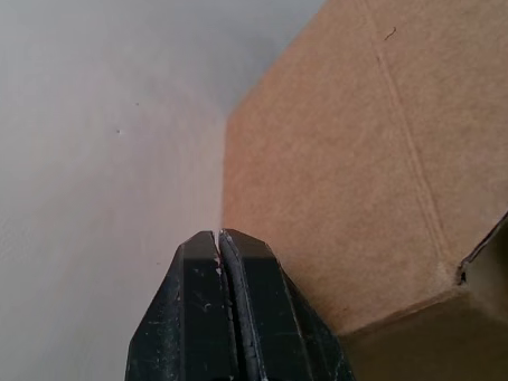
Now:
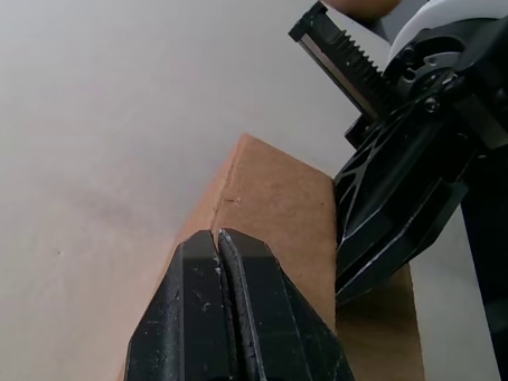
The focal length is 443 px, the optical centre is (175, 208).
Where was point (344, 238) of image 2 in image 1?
moved
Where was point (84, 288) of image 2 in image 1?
[156, 172]
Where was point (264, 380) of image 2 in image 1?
on the gripper
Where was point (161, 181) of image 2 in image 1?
[196, 49]
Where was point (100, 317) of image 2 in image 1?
[181, 206]
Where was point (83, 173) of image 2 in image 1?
[115, 29]
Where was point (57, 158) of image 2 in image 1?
[82, 5]
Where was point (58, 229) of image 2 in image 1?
[109, 98]
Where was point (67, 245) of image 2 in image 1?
[124, 118]
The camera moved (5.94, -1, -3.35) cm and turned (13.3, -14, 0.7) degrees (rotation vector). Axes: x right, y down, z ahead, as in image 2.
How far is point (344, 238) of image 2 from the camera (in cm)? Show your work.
Same point in image 1: it moved, so can't triangulate
Estimated depth ≈ 11.7 cm
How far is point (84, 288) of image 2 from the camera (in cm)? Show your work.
Same point in image 1: (156, 172)
Lens distortion: small
Corrected for the turn = (156, 172) rotated by (-13.3, 14, -0.7) degrees = (266, 276)
Shift in x = 266 − 84 = 182 px
Pixels from centre = 266 − 175 = 91 px
Depth = (focal length × move right − pixels from centre × move ahead) ÷ shift = (443 × 5.94 − 91 × (-3.35)) ÷ 182 = (2631.42 − (-304.85)) ÷ 182 = 2936.27 ÷ 182 = 16.1 cm
